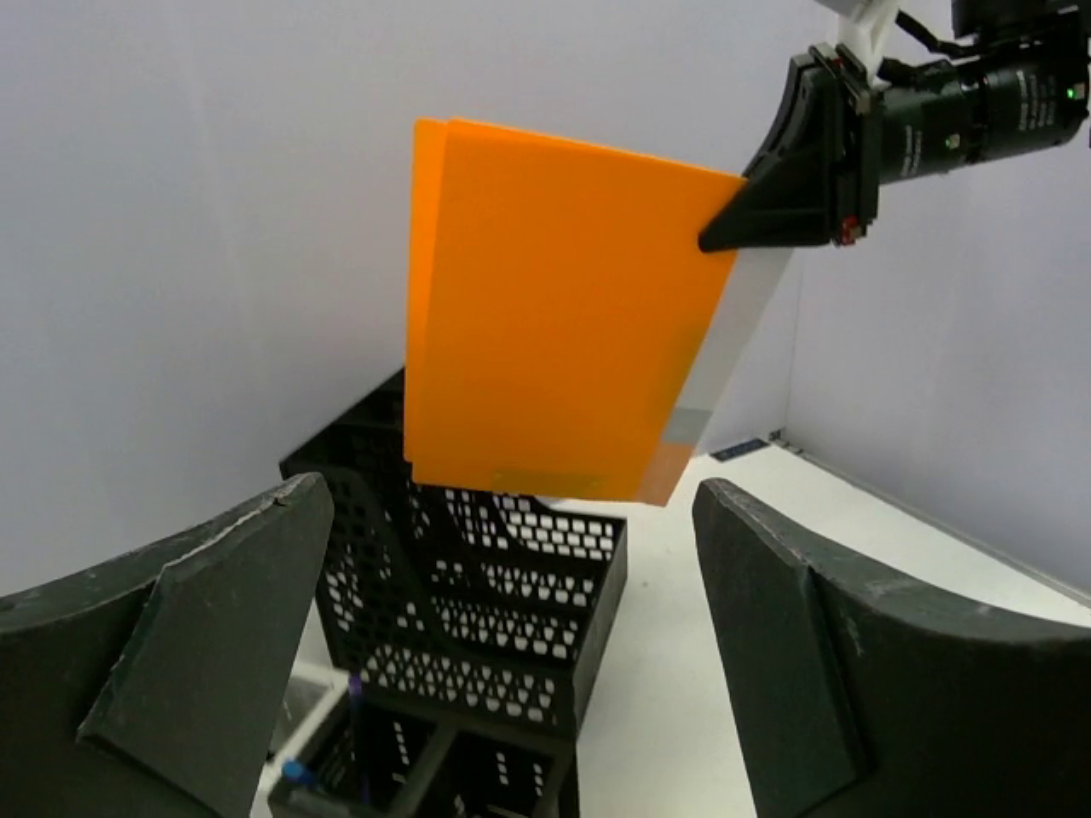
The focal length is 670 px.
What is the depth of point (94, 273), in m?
0.641
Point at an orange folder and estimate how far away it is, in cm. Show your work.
Position in the image: (566, 290)
Opposite edges: (409, 300), (708, 326)
Span in pixels = sqrt((708 - 409)^2 + (326 - 300)^2) = 300 px
Physical span: about 21.4 cm
Distance = focal length * physical span / span in pixels = 670 * 21.4 / 300 = 47.8 cm
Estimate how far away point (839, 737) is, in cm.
7.9
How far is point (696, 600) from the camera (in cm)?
78.6
